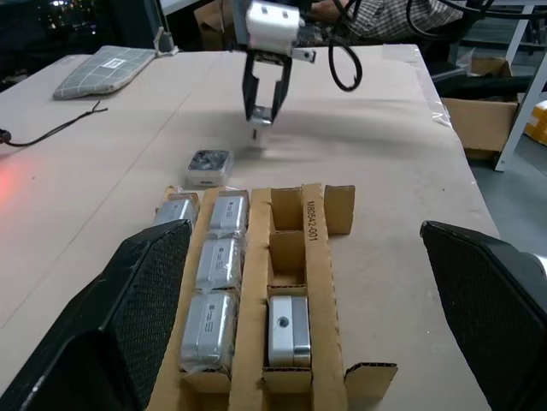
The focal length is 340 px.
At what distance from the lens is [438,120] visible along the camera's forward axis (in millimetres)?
432

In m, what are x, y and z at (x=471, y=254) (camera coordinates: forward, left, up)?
(0.078, -0.046, -0.011)

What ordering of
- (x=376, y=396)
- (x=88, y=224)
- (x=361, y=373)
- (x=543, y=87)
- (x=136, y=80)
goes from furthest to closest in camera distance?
(x=543, y=87)
(x=136, y=80)
(x=88, y=224)
(x=376, y=396)
(x=361, y=373)

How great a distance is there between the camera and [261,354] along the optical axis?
0.189m

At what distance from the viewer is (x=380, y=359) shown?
21.6cm

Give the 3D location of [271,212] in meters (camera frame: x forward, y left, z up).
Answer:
(0.276, 0.002, -0.003)

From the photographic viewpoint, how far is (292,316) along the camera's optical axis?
0.195 metres

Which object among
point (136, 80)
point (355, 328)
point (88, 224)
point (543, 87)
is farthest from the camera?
point (543, 87)

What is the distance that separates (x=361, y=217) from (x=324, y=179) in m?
0.067

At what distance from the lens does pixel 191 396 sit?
0.193m

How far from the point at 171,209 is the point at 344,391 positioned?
0.603 ft

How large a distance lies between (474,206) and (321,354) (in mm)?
221

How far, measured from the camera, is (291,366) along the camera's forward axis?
0.182 m

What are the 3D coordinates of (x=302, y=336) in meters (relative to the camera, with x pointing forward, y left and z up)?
(0.186, -0.016, -0.070)

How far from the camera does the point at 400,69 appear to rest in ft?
1.839

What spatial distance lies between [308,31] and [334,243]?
20.3 cm

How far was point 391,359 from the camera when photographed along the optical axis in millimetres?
215

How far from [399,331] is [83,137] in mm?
479

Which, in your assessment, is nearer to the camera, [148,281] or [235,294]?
[148,281]

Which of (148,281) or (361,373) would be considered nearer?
(148,281)

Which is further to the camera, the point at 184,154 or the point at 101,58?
the point at 101,58

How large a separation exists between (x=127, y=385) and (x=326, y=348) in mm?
143

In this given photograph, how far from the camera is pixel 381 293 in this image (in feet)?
0.826
